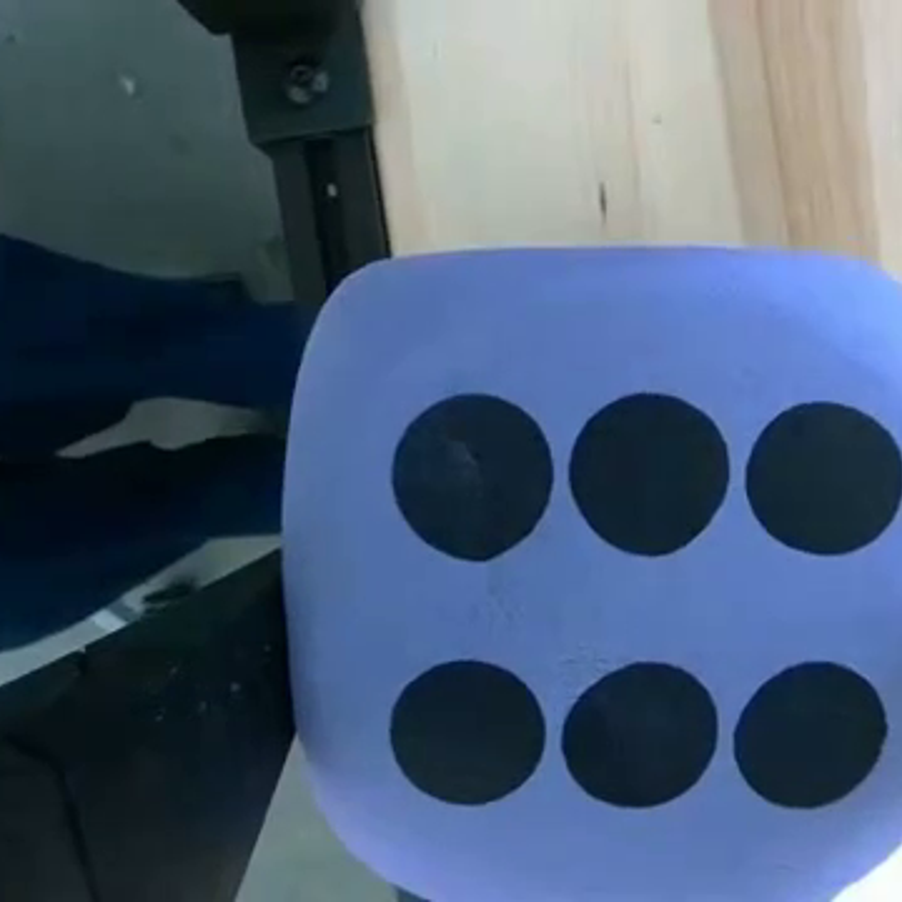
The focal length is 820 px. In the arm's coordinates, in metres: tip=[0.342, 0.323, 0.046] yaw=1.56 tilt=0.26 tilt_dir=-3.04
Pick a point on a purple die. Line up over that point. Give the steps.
Purple die: pixel (627, 565)
Spot straight below the gripper: (641, 586)
Gap right in the picture ~ -0.003 m
Gap up in the picture ~ 0.008 m
Picture right, in the arm's axes = (cos(yaw), sin(yaw)) = (cos(1.56), sin(1.56)) = (0.011, 1.000)
Picture up, in the arm's axes = (-sin(yaw), cos(yaw)) = (-1.000, 0.011)
Move = gap right * picture right + gap up * picture up = -0.003 * (0.011, 1.000) + 0.008 * (-1.000, 0.011) = (-0.008, -0.003) m
Goal = tip + move = (0.342, 0.323) + (-0.008, -0.003) = (0.334, 0.320) m
Length of the move = sqrt((-0.008)**2 + (-0.003)**2) = 0.009 m
Lined up already (within 0.02 m)? 0.009 < 0.02, so yes
